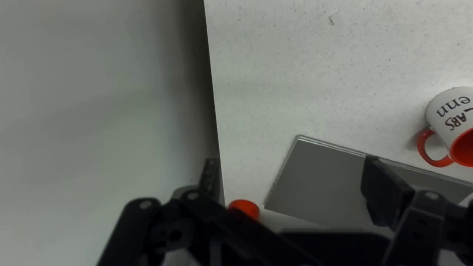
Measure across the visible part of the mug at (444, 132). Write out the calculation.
Real span ≈ 12.1 cm
Opposite edges: (444, 91), (444, 166)
Span in pixels = 166 − 91 = 75 px
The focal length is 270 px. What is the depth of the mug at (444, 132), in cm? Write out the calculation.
Distance from the camera = focal length × real span / span in pixels = 270 × 12.1 / 75 = 43.6 cm
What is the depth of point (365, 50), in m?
0.421
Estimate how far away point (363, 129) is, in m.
0.510
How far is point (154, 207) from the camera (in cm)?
10.8
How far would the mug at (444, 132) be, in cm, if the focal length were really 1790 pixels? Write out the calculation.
Distance from the camera = focal length × real span / span in pixels = 1790 × 12.1 / 75 = 288.8 cm
